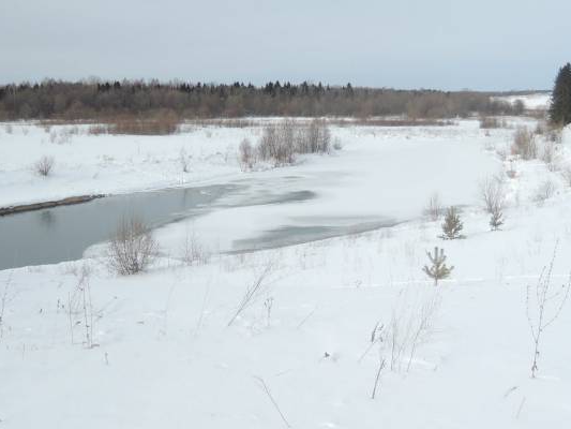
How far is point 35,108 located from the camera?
61308mm

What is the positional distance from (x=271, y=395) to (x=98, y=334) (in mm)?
1896

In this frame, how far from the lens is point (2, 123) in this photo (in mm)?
48385

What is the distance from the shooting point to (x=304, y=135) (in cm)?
3430

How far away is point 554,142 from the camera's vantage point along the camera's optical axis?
27617mm

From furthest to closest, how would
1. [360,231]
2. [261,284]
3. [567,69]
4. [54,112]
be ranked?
[54,112] → [567,69] → [360,231] → [261,284]

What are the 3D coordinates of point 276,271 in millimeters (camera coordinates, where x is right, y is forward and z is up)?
(-146, 8747, -911)

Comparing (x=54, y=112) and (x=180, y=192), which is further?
(x=54, y=112)

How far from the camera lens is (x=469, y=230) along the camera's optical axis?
11.4m

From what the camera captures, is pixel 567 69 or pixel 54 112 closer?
pixel 567 69

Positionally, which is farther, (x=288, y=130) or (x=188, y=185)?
(x=288, y=130)

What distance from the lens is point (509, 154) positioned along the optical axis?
1125 inches

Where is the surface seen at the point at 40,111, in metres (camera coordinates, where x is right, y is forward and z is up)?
(-28.15, 61.61, 11.85)

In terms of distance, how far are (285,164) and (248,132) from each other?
14.9 m

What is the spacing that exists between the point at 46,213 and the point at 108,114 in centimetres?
4889

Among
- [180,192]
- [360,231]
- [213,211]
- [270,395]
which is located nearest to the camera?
[270,395]

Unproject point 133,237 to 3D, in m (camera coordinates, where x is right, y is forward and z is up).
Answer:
(-2.59, 9.19, -0.39)

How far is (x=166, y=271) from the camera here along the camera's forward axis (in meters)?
8.99

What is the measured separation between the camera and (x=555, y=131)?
99.9 ft

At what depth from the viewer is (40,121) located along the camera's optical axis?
172 ft

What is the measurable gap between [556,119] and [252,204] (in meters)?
30.6

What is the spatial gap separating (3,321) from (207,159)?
23.7 m

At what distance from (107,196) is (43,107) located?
49.3 m
